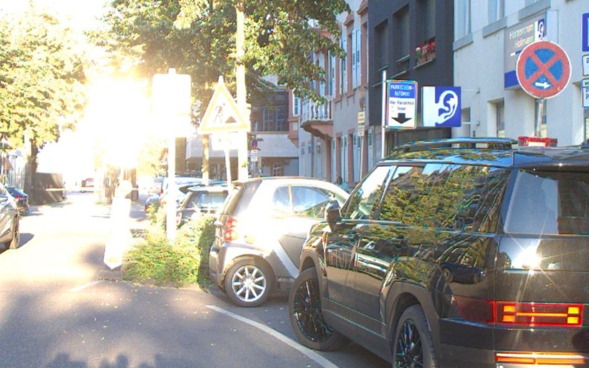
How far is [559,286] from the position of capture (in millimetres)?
5499

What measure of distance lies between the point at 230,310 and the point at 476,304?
6481 millimetres

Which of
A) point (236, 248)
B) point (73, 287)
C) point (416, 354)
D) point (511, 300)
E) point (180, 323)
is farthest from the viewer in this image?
point (73, 287)

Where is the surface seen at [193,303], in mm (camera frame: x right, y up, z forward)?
(-1277, -1430, 12644)

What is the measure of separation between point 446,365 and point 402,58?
22.7 metres

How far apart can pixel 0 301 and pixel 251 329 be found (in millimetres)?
4101

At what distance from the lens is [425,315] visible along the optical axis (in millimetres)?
6324

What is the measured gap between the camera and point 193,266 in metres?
15.1

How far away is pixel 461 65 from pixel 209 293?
10896mm

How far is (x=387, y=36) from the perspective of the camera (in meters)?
30.1

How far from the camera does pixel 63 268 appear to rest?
59.9 feet

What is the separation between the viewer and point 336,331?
9.07 metres

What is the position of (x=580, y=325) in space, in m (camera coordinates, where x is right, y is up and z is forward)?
(1.53, -0.72, 5.46)

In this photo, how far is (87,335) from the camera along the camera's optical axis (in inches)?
382

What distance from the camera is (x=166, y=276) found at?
49.8 feet

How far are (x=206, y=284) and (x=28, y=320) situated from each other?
14.4ft

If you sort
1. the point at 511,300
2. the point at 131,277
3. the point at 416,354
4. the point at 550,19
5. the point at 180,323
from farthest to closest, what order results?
the point at 550,19, the point at 131,277, the point at 180,323, the point at 416,354, the point at 511,300

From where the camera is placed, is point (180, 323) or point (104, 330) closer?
point (104, 330)

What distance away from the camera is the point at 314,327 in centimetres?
913

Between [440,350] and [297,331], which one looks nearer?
[440,350]

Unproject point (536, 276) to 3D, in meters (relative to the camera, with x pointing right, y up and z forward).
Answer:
(1.28, -0.47, 5.41)

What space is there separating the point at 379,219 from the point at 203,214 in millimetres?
12390
